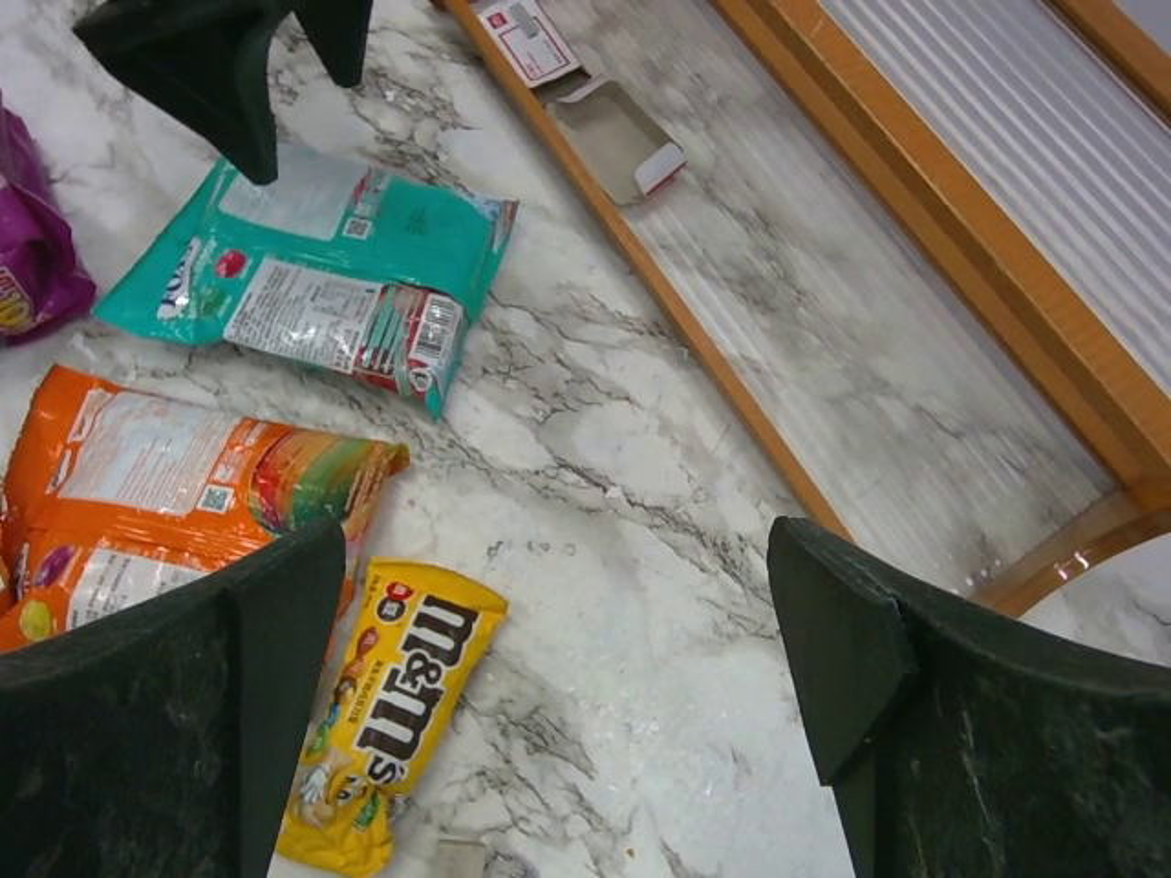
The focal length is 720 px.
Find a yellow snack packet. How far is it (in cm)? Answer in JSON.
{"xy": [429, 621], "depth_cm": 30.9}
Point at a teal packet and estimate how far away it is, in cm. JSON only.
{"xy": [352, 269], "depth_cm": 35.2}
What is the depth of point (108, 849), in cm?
7.4
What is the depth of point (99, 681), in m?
0.07
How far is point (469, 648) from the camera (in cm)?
31.1
